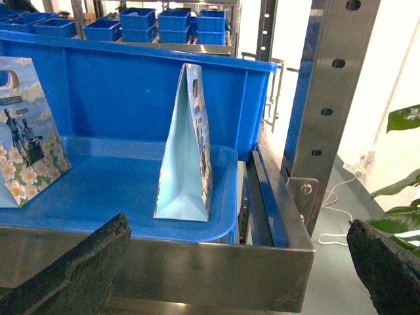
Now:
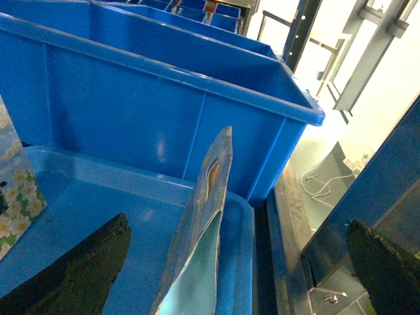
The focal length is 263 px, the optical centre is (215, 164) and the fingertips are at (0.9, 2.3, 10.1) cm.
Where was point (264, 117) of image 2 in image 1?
[231, 74]
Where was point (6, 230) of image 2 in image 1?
[44, 172]
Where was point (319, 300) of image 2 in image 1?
[295, 190]
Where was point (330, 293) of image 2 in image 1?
[303, 180]
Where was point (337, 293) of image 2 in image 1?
[309, 179]
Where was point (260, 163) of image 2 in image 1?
[237, 113]
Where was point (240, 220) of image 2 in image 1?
[227, 158]
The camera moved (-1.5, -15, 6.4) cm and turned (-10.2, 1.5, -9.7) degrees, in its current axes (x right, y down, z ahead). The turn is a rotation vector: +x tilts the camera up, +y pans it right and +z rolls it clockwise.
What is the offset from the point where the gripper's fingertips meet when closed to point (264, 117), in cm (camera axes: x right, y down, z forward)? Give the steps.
Same point in image 1: (231, 74)
Lens distortion: small
Without the rotation = (231, 74) rotated by (10.2, -1.5, 9.7) degrees = (245, 22)
Disparity in y = 22 - 117 = -95 px
Pixels from centre = 22 - 164 = -142 px
Depth = (focal length * move down - pixels from centre * move ahead) / disparity = (263 * (-15) - (-142) * 6.4) / (-95) = (-3945 - (-908.8)) / (-95) = -3036.2 / (-95) = 32.0 cm
Right of the camera = (x - centre x) * depth / focal length = (264 - 215) * 32.0 / 263 = 6.0 cm
Down from the camera = (y - centre y) * depth / focal length = (117 - 164) * 32.0 / 263 = -5.7 cm
From the fingertips = (right, down, depth) - fingertips = (6.0, -5.7, 32.0) - (0.9, 2.3, 10.1) = (5.1, -8.0, 21.9) cm
Between the fingers? no
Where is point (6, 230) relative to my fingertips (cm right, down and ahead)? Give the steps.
Same point in image 1: (44, 172)
Lens distortion: small
Without the rotation = (44, 172) rotated by (10.2, -1.5, 9.7) degrees = (36, 94)
Disparity in y = 94 - 230 = -136 px
Pixels from centre = 94 - 164 = -70 px
Depth = (focal length * move down - pixels from centre * move ahead) / disparity = (263 * (-15) - (-70) * 6.4) / (-136) = (-3945 - (-448)) / (-136) = -3497 / (-136) = 25.7 cm
Right of the camera ~ -20.6 cm
Down from the camera ~ 6.5 cm
From the fingertips = (right, down, depth) - fingertips = (-20.6, 6.5, 25.7) - (0.9, 2.3, 10.1) = (-21.5, 4.2, 15.6) cm
Between the fingers? no
